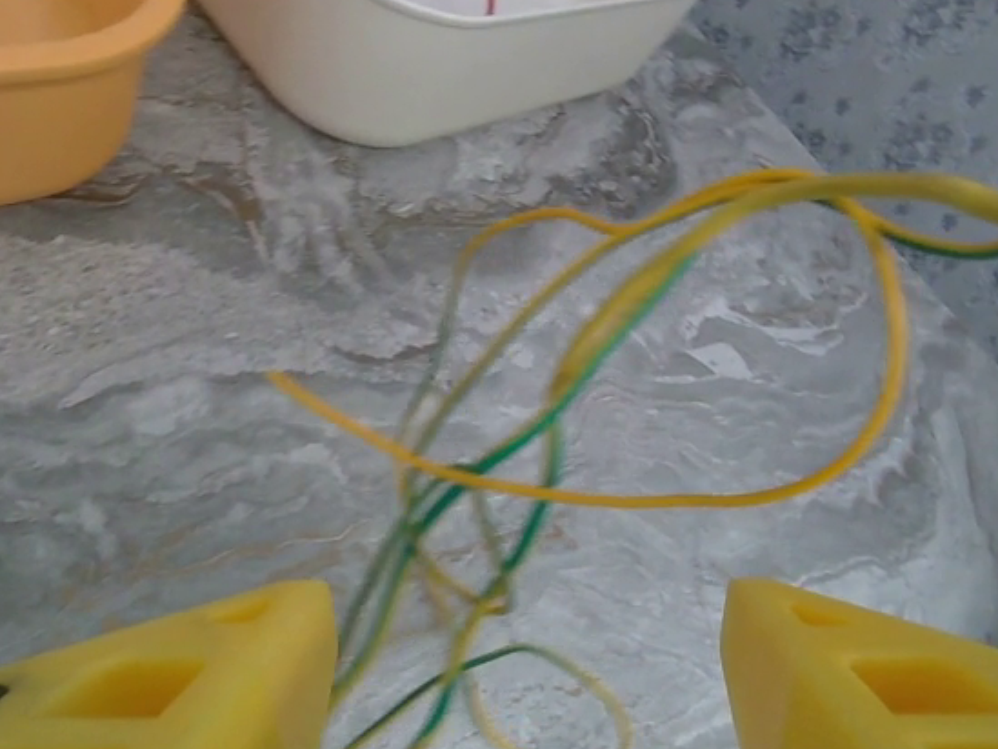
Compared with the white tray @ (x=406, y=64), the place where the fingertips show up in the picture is lower.
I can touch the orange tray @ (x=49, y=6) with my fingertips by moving 16.6cm left, 7.4cm up and 20.2cm forward.
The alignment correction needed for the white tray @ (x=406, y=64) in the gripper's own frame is 4.3cm left and 5.5cm up.
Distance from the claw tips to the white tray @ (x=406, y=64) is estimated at 21.3cm.
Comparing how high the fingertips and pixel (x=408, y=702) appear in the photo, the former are higher.
